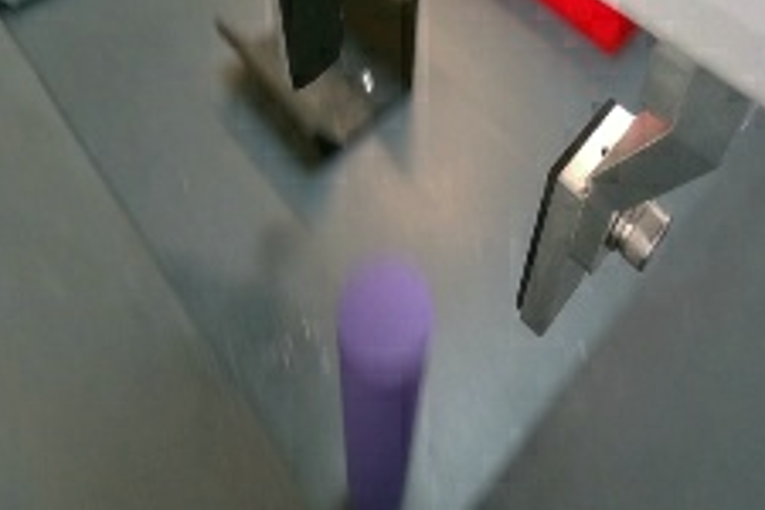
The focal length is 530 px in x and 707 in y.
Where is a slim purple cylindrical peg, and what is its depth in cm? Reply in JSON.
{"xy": [385, 314], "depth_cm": 17.4}
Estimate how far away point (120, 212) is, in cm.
35.9
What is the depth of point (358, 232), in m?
0.375
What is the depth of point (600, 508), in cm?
23.8
